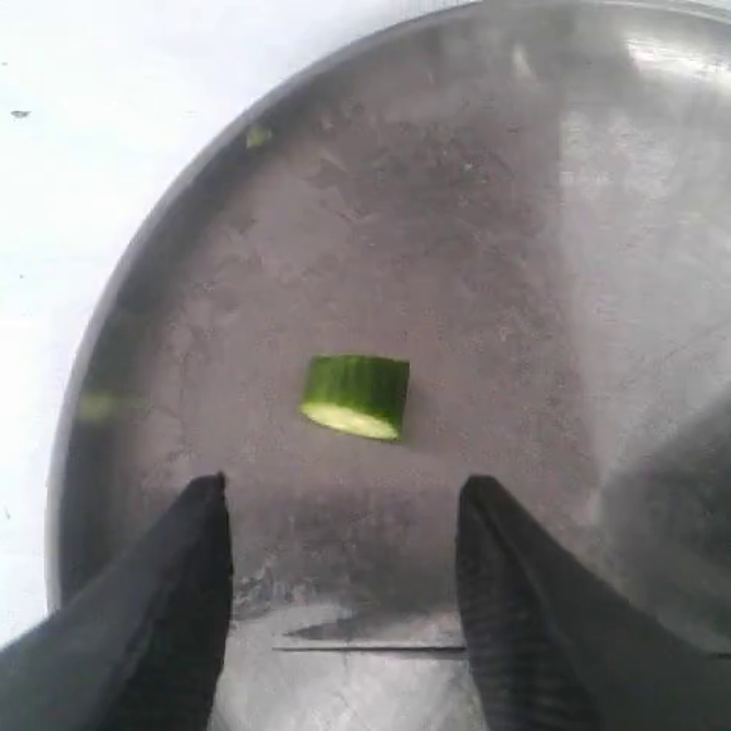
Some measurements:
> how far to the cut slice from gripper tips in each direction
right by 0.1in / up by 0.3in / forward by 1.3in
